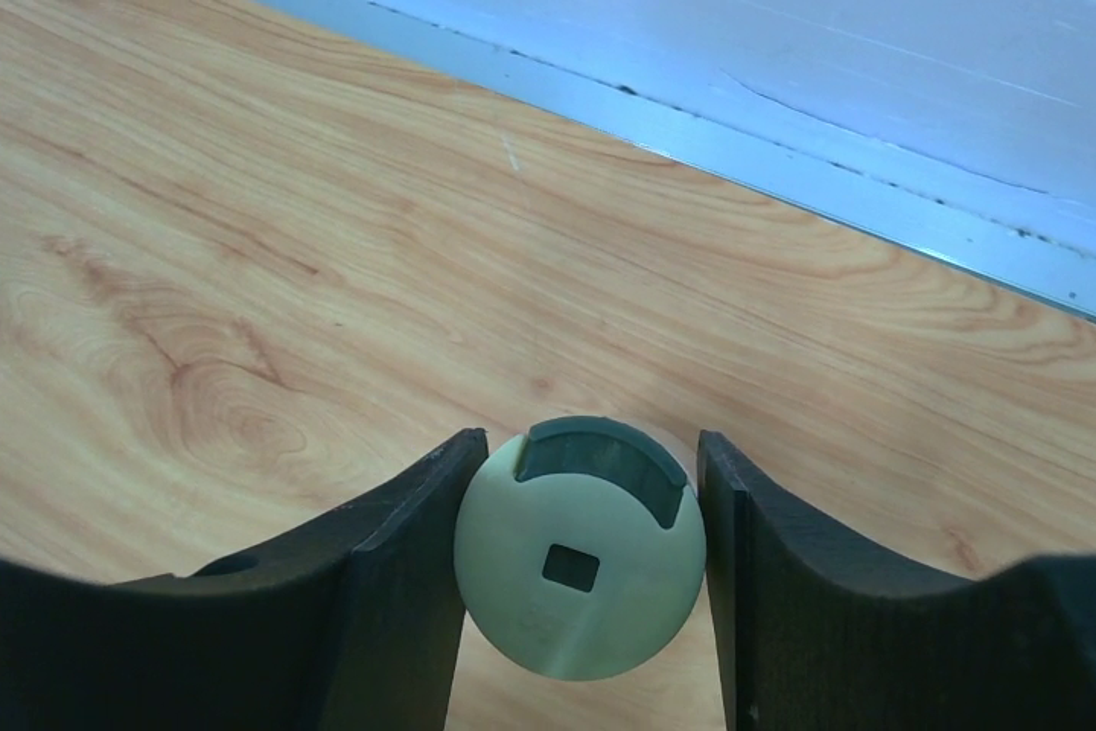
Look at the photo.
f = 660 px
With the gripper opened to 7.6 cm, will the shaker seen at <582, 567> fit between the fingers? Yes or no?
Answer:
yes
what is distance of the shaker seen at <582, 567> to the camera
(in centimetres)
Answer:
11.1 cm
